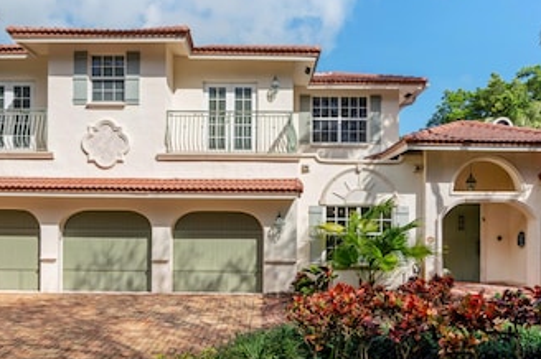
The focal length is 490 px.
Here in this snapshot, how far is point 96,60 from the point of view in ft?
51.1

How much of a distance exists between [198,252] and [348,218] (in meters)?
4.74

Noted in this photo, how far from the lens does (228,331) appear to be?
31.5 feet

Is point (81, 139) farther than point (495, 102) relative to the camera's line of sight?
No

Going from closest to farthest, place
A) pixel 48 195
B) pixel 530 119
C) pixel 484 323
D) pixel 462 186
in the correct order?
pixel 484 323 < pixel 48 195 < pixel 462 186 < pixel 530 119

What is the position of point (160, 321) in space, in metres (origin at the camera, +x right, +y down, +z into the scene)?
(-2.43, 3.16, 10.47)

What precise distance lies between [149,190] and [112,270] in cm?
304

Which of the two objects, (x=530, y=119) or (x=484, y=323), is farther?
(x=530, y=119)

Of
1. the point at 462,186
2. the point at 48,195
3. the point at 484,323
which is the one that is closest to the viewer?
the point at 484,323

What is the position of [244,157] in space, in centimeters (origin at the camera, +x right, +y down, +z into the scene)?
(-80, -64, 1507)

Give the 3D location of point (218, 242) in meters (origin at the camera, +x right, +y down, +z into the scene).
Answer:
(-1.64, 2.01, 15.10)

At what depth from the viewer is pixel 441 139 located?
14348 mm

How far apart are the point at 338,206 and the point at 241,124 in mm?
4170

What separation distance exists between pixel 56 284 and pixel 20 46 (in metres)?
7.70

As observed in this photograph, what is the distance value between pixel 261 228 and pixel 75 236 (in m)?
5.82

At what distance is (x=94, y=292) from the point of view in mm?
14664

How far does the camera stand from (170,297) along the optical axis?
1392cm

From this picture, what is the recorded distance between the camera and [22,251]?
14915 mm

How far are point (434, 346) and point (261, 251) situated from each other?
9342mm

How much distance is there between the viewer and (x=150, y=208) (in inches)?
585

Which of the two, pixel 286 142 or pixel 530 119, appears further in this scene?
pixel 530 119

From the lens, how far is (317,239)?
15.1 meters

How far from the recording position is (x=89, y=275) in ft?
48.9
